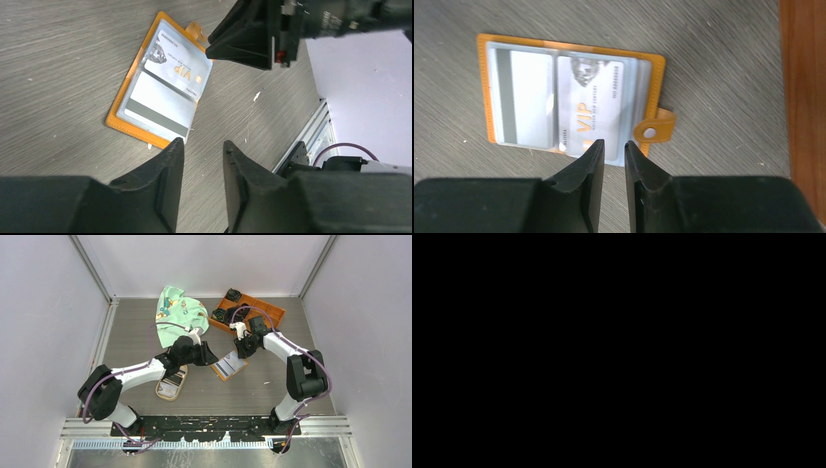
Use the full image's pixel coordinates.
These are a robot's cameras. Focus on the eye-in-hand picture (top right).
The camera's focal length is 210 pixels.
The distance separating the grey VIP card near (x=591, y=104) from the fingertips is 0.041 m.
